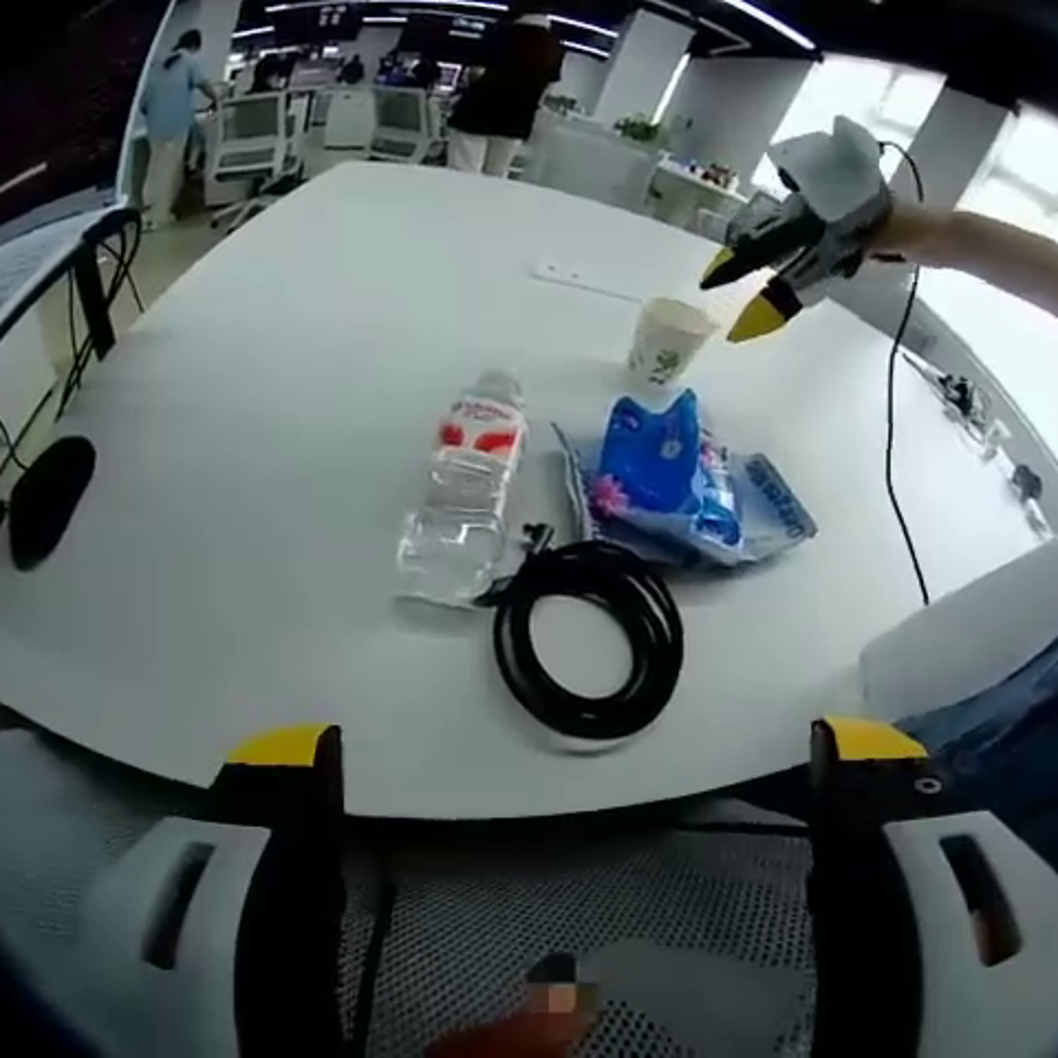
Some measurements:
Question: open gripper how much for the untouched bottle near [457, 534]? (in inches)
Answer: around 1.8 inches

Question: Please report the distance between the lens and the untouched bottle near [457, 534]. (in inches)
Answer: around 9.6 inches

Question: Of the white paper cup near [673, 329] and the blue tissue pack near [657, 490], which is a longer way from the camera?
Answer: the white paper cup

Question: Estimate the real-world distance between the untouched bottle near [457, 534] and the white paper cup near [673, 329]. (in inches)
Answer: around 10.5 inches

